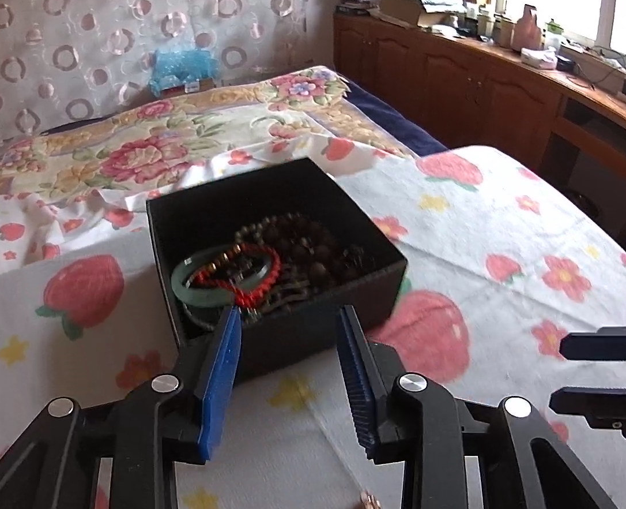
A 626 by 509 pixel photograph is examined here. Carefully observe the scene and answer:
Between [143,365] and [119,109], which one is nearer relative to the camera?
[143,365]

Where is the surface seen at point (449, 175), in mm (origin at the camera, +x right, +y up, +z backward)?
(150, 84, -360)

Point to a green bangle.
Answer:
[202, 294]

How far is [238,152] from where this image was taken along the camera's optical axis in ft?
2.981

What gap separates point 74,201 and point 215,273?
0.780 metres

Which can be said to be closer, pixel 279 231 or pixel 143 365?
pixel 143 365

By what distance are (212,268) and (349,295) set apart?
0.100 metres

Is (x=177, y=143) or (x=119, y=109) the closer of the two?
(x=177, y=143)

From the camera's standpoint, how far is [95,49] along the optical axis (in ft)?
4.502

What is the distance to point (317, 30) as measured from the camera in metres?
1.877

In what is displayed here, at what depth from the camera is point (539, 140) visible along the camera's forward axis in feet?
3.580

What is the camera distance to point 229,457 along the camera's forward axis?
164mm

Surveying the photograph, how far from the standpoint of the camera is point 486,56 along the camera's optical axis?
114.1 centimetres

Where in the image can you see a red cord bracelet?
(261, 289)

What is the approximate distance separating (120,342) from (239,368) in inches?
3.66

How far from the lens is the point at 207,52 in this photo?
164.1cm

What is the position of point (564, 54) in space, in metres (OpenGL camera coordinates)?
(1.127, 0.833, -1.074)

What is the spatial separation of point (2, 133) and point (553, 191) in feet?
7.636

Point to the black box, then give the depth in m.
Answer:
(291, 344), 0.188 m

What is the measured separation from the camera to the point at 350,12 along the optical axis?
1.785 meters
